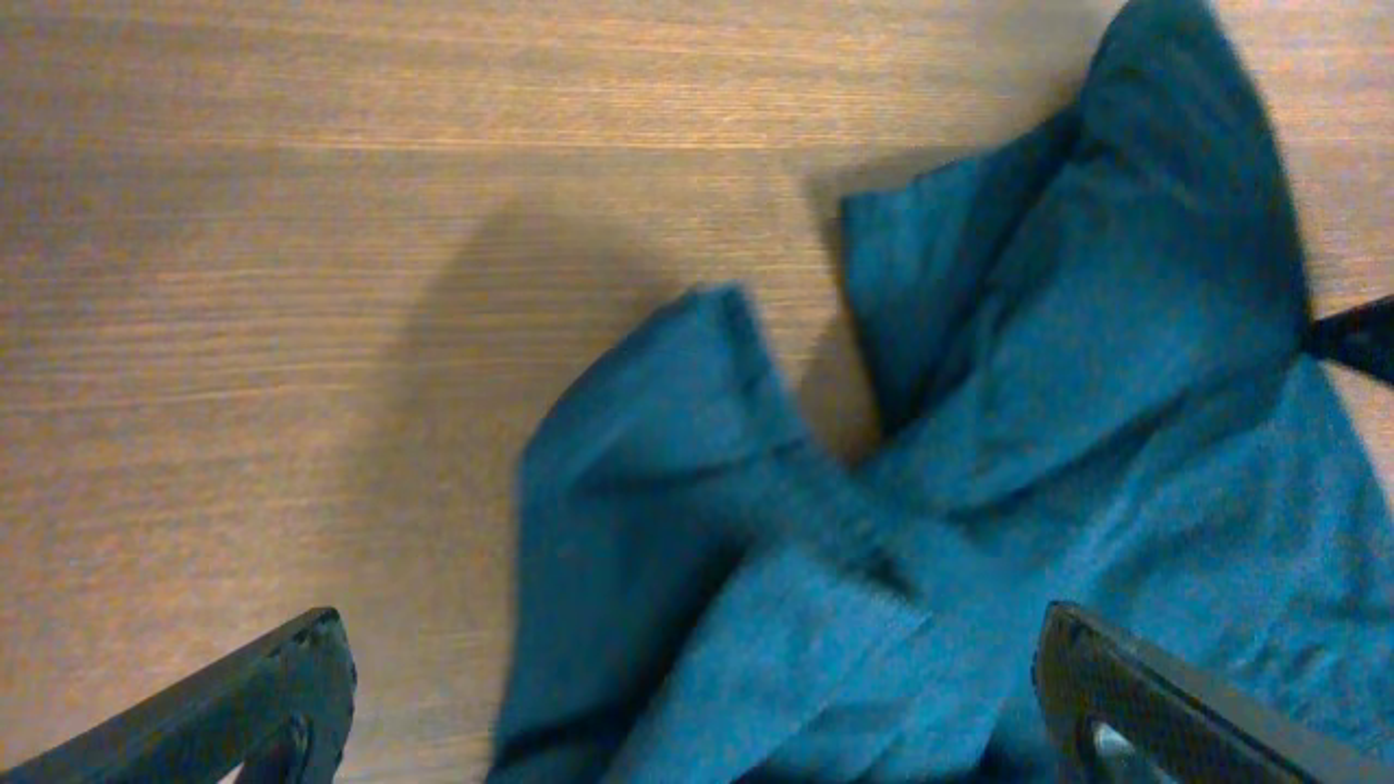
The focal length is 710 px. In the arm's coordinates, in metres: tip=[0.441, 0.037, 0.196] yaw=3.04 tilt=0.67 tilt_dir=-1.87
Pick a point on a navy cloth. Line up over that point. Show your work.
Navy cloth: at (780, 599)
Spot straight below the gripper: (620, 573)
Error right in the picture ~ 0.059 m
Error up in the picture ~ -0.008 m
Picture right, in the arm's axes = (cos(yaw), sin(yaw)) = (cos(3.04), sin(3.04)) = (-0.995, 0.101)
Picture up, in the arm's axes = (-sin(yaw), cos(yaw)) = (-0.101, -0.995)
Move = error right * picture right + error up * picture up = 0.059 * (-0.995, 0.101) + (-0.008) * (-0.101, -0.995) = (-0.058, 0.014) m
New position = tip + move = (0.441, 0.037) + (-0.058, 0.014) = (0.383, 0.051) m
Length of the move = sqrt((-0.058)**2 + 0.014**2) = 0.060 m
Lined up before the move (within 0.02 m)? 0.060 >= 0.02, so no
